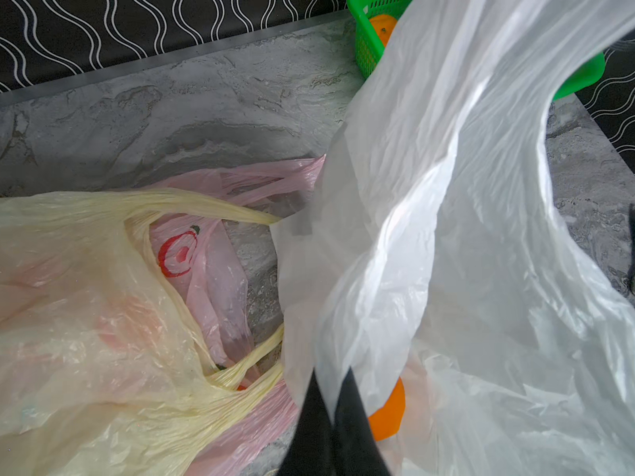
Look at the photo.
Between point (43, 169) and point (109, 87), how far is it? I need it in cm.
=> 12.4 cm.
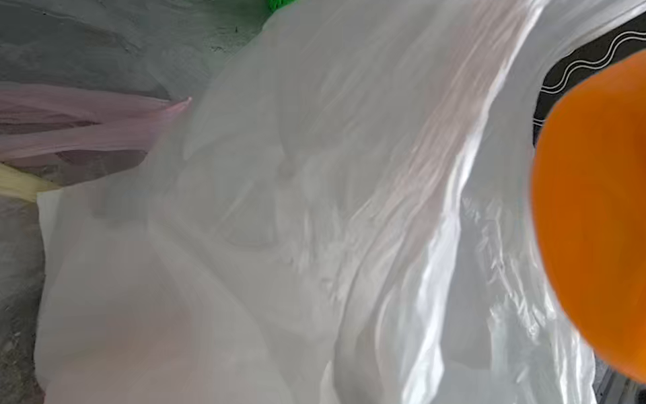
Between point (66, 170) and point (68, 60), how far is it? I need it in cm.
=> 7.8 cm.
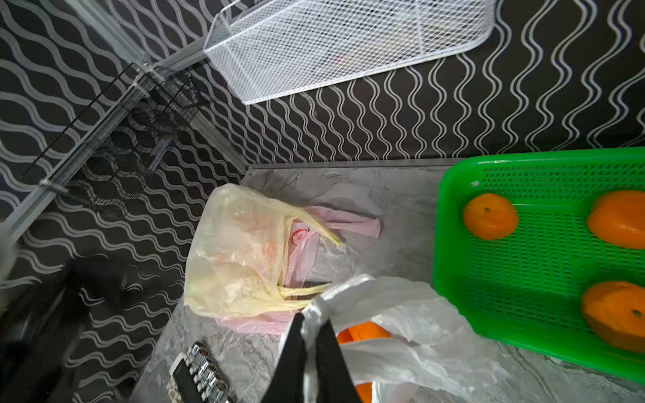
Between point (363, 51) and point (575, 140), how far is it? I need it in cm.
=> 46.7 cm.
